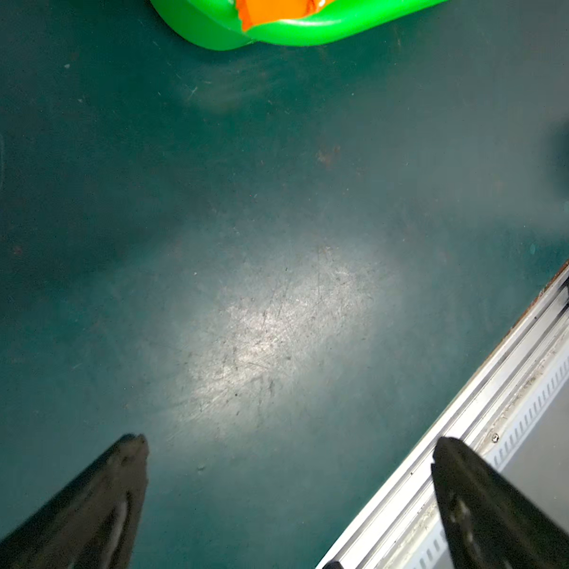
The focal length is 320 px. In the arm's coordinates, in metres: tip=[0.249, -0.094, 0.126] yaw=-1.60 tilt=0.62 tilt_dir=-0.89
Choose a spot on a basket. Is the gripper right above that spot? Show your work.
Basket: at (283, 34)
Going straight down, the gripper lands at: (203, 349)
Error right in the picture ~ 0.010 m
Error up in the picture ~ 0.128 m
Picture right, in the arm's axes = (cos(yaw), sin(yaw)) = (cos(-1.60), sin(-1.60)) = (-0.029, -1.000)
Picture up, in the arm's axes = (-sin(yaw), cos(yaw)) = (1.000, -0.029)
Move = error right * picture right + error up * picture up = 0.010 * (-0.029, -1.000) + 0.128 * (1.000, -0.029) = (0.128, -0.014) m
Target = tip + move = (0.249, -0.094) + (0.128, -0.014) = (0.377, -0.108) m
Distance to move = sqrt(0.128**2 + (-0.014)**2) = 0.129 m
Lined up (within 0.02 m)? 0.129 >= 0.02, so no
